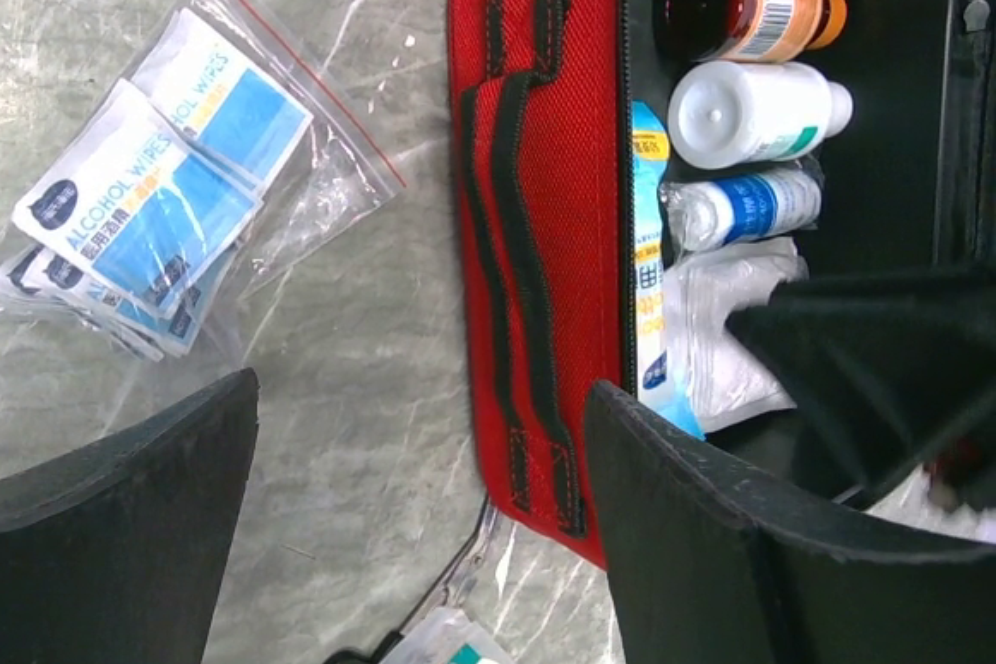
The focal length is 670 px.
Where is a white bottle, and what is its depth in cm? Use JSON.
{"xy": [748, 107], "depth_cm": 27.9}
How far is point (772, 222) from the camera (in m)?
0.31
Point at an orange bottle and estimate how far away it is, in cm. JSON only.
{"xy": [756, 6], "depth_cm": 27.0}
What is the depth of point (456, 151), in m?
0.26
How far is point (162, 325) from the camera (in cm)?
19.8
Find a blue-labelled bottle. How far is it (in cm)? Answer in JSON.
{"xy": [739, 210], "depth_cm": 29.8}
